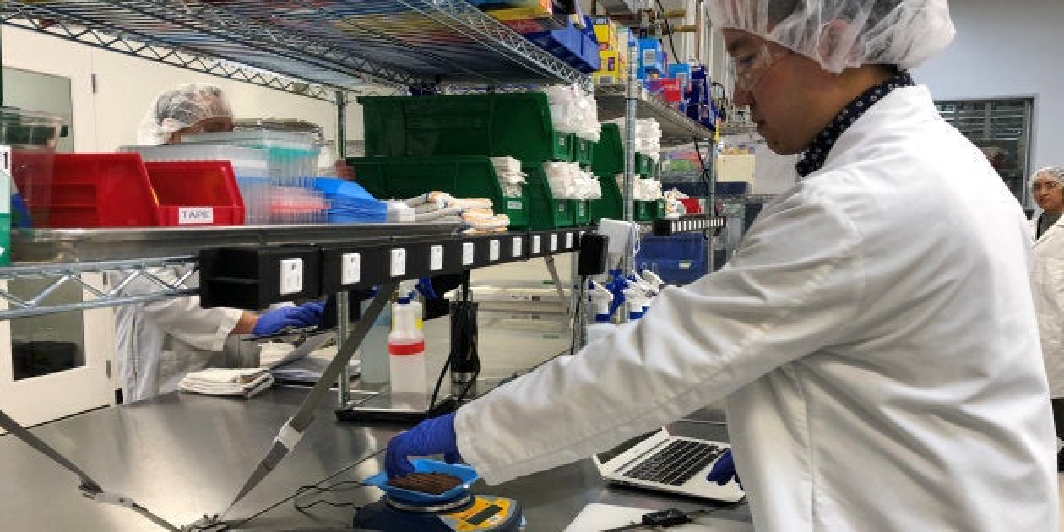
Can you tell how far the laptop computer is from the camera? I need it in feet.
4.9
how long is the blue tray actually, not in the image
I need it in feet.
0.5
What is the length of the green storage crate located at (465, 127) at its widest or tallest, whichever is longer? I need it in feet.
1.3
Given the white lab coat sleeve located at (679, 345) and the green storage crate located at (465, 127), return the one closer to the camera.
white lab coat sleeve
